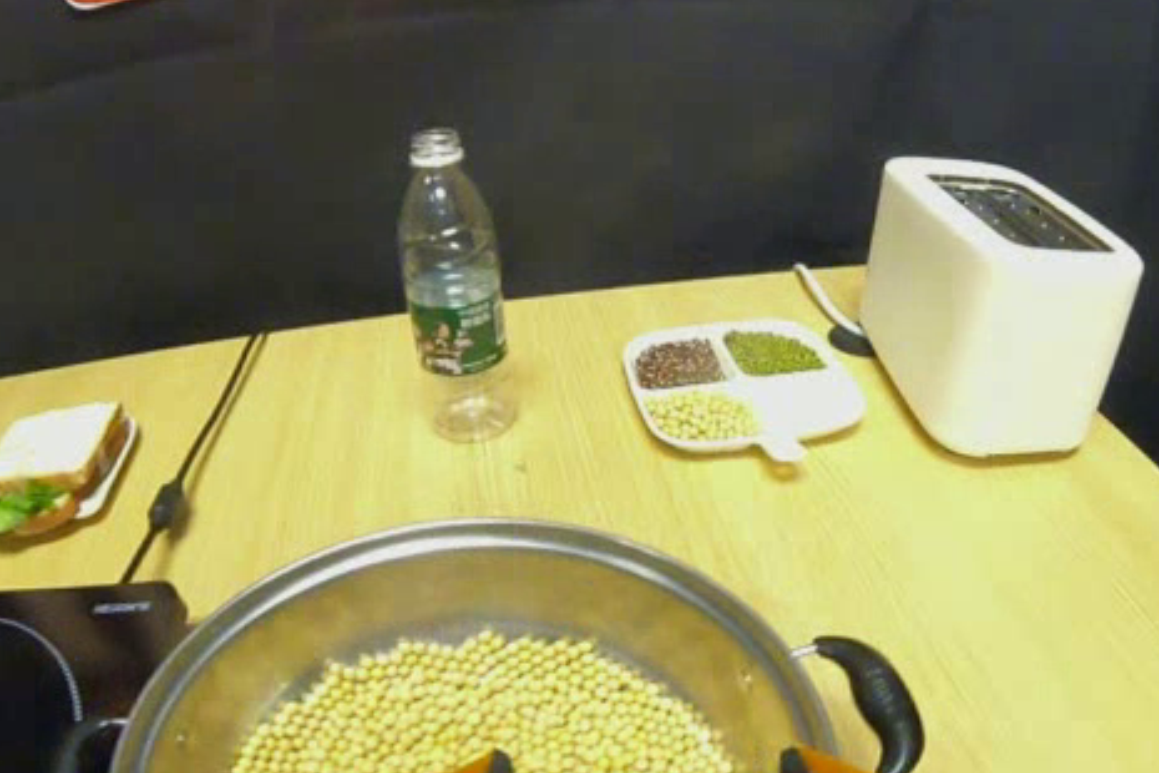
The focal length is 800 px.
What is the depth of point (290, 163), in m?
0.631
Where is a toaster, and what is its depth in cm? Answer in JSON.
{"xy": [993, 305], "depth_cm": 42.7}
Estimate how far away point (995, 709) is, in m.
0.330
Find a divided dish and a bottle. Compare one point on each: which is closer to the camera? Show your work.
Divided dish: pixel (746, 380), depth ~ 56.4 cm
Bottle: pixel (452, 278), depth ~ 46.4 cm
Comparison: 46.4 < 56.4
Closer: bottle
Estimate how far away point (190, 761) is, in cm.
25.5
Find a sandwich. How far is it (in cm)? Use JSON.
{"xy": [43, 467], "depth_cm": 42.3}
